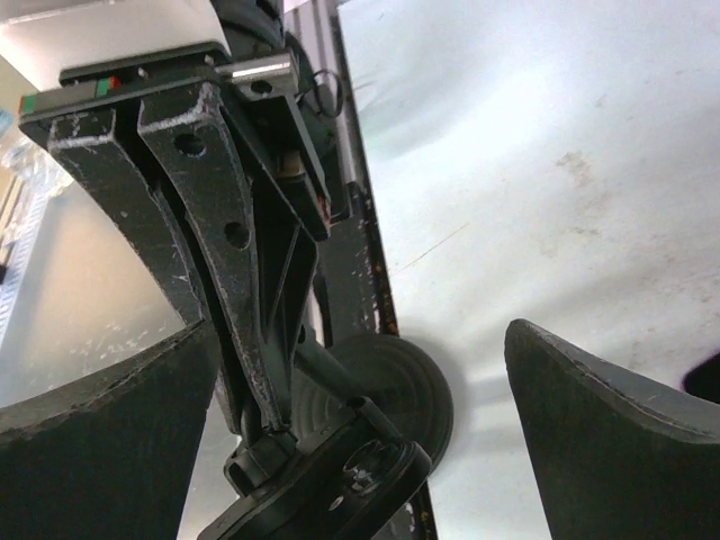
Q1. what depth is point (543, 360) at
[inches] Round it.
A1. 5

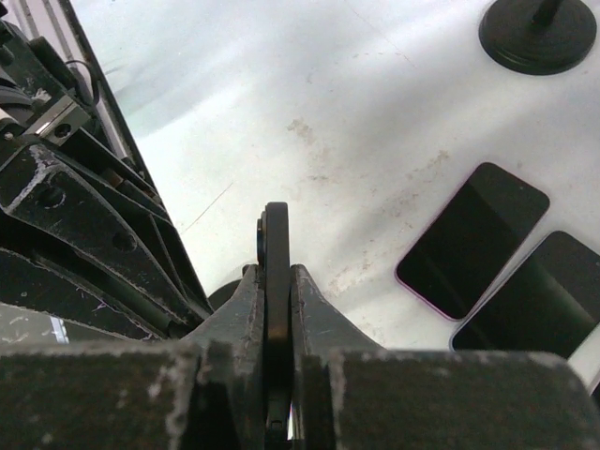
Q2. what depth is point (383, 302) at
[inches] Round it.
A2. 14

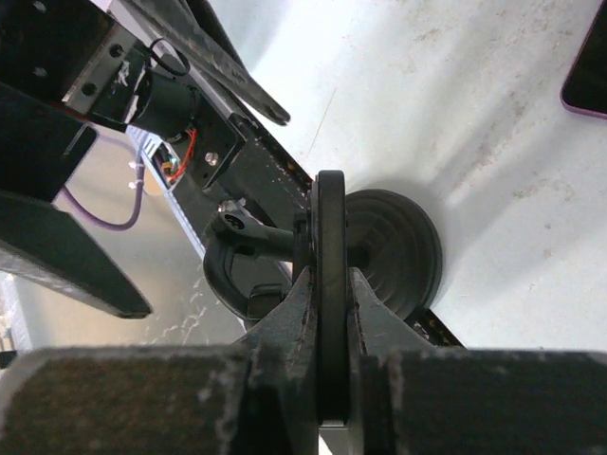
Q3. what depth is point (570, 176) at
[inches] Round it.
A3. 9

